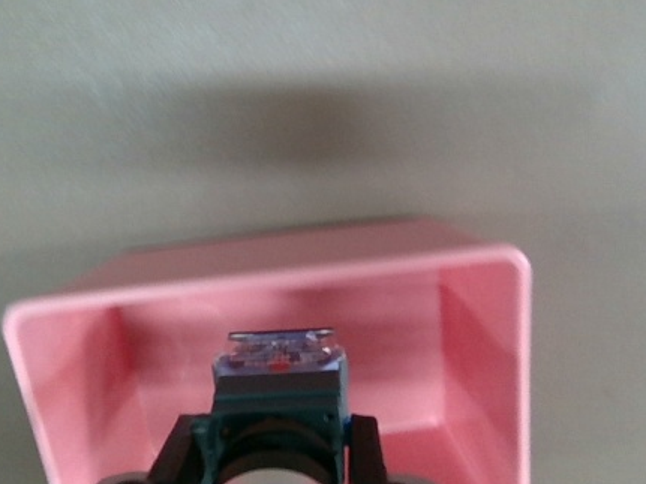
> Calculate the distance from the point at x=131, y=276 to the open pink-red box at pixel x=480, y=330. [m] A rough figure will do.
0.12 m
